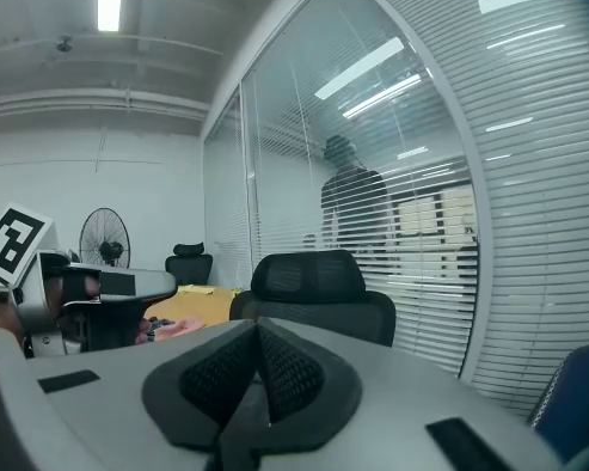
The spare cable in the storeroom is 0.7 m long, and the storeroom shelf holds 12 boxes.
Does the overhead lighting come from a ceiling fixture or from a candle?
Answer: A ceiling fixture
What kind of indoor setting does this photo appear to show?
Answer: It appears to be an office or workroom with glass partitions and blinds.
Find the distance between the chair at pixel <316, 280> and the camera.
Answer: About 1.9 ft.
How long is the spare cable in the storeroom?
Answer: 0.7 m
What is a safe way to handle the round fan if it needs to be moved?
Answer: Switch it off and hold its stand
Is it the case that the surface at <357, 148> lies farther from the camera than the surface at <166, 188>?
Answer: No.
